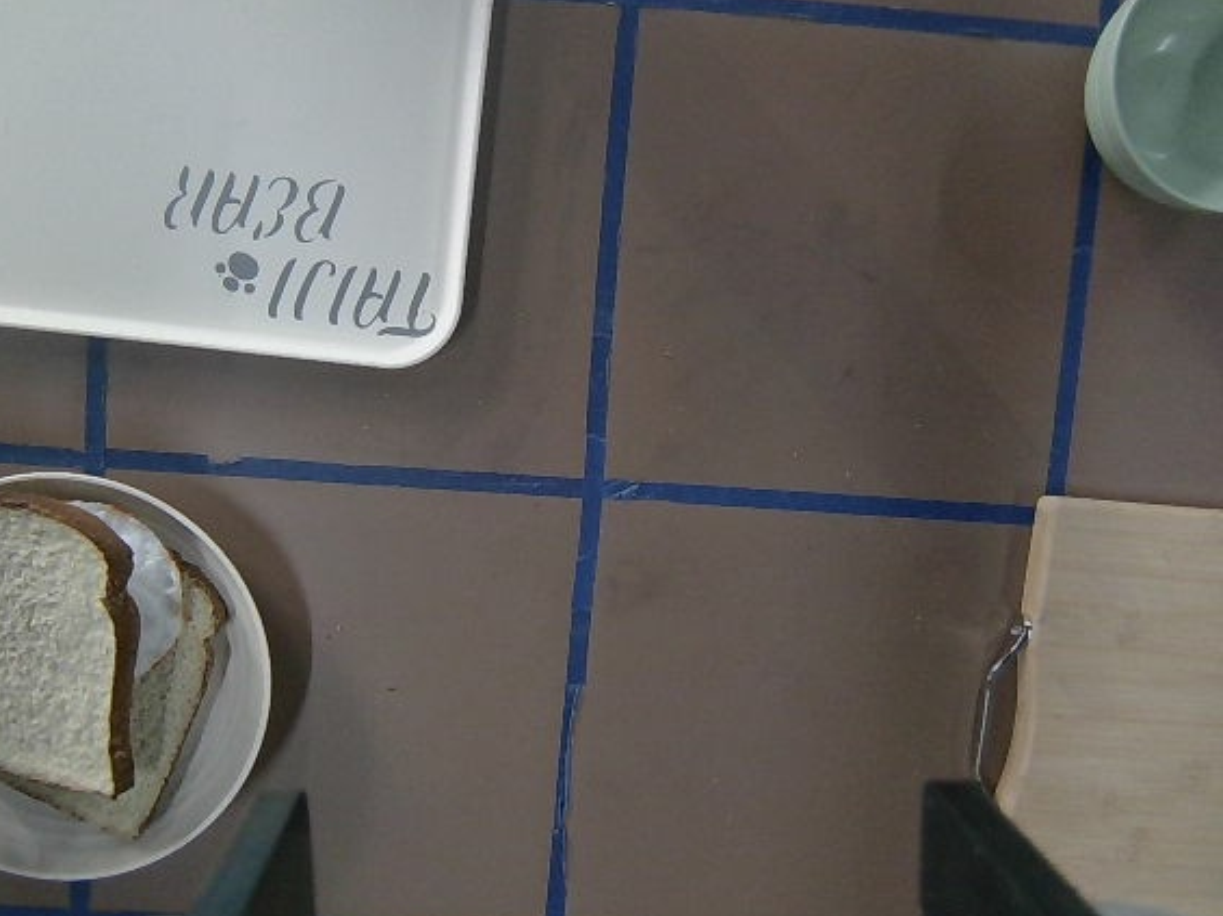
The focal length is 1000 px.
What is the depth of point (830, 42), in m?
0.482
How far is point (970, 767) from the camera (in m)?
0.522
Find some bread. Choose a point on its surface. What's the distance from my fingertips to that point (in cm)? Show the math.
Where the fingertips would meet: pixel (610, 815), depth ~ 16.0 cm
Bread: pixel (27, 609), depth ~ 46.1 cm
Ahead = object depth - fingertip depth = 46.1 - 16.0 = 30.1 cm
Right of the fingertips ~ -24.9 cm
Down from the fingertips ~ 1.9 cm
Distance = sqrt(ahead**2 + right**2 + down**2) = sqrt(30.1**2 + (-24.9)**2 + 1.9**2) = 39.1 cm
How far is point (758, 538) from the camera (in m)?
0.506
